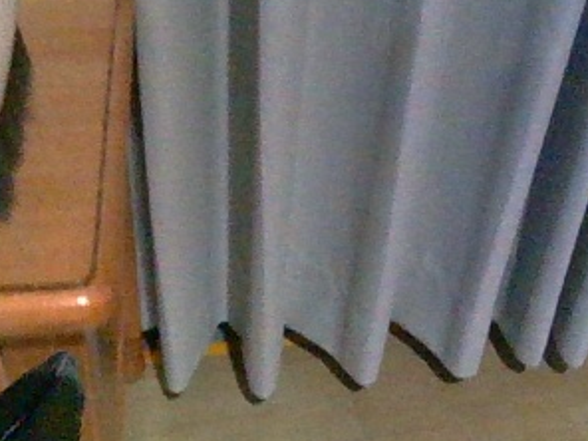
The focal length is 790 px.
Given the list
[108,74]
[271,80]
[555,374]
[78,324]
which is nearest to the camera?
[78,324]

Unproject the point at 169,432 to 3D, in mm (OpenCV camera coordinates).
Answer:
(-142, 244, 923)

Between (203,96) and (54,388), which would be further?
(203,96)

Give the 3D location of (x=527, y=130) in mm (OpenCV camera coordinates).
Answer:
(226, -88, 754)

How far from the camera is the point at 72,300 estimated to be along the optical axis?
357 millimetres

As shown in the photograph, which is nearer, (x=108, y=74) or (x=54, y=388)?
(x=54, y=388)

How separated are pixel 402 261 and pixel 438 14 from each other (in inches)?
13.03

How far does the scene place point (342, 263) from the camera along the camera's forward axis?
90.7 cm

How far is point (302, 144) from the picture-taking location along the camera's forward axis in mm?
793

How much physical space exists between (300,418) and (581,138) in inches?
18.02

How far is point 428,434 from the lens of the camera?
947 mm

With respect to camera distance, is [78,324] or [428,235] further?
[428,235]

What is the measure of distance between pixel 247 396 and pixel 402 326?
0.21m

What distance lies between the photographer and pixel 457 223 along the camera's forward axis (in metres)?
0.87

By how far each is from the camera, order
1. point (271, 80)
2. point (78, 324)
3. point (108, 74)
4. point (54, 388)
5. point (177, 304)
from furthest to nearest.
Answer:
point (177, 304) > point (271, 80) > point (108, 74) > point (78, 324) > point (54, 388)

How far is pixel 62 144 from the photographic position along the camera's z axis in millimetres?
438

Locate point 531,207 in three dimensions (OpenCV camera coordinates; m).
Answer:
(0.267, -0.015, 0.876)

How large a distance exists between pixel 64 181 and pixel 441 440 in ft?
2.19

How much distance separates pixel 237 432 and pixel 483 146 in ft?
1.42

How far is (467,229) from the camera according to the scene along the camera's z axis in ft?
2.86

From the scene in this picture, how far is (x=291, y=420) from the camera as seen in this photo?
3.108 ft

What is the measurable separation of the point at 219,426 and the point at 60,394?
0.87 meters

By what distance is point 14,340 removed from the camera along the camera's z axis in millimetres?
368
